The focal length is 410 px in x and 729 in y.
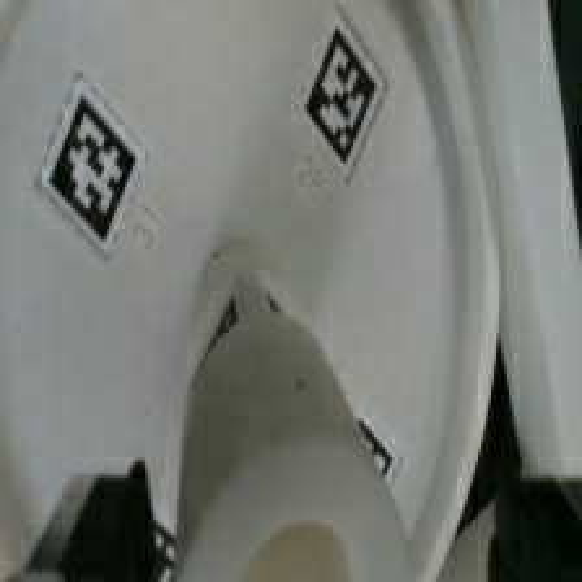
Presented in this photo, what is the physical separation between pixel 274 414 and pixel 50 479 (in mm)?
120

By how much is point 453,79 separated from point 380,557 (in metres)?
0.116

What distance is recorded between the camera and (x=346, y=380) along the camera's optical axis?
0.568 feet

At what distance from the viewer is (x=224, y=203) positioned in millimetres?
153

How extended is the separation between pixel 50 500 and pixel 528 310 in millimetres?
190

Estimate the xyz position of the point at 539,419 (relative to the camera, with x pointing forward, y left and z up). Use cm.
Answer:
(18.0, -10.6, -3.3)

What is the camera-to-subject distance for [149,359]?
0.155 m

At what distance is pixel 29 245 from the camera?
0.462ft

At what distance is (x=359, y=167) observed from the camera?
0.529 feet

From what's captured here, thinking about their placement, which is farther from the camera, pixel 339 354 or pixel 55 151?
pixel 339 354

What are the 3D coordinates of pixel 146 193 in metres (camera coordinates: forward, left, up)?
(0.146, 0.053, 0.019)

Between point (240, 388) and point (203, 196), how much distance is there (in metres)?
0.078

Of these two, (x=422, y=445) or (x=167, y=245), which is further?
(x=422, y=445)

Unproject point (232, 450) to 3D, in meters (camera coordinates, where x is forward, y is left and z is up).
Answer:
(0.072, 0.011, -0.016)

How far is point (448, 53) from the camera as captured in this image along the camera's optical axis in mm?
152

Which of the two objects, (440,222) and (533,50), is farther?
(440,222)

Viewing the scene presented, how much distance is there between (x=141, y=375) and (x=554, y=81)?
0.534ft

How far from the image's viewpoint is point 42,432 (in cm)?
15.0

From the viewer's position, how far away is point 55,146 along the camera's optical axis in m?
0.138

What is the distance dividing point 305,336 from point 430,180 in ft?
0.299

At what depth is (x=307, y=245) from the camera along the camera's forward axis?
162 millimetres
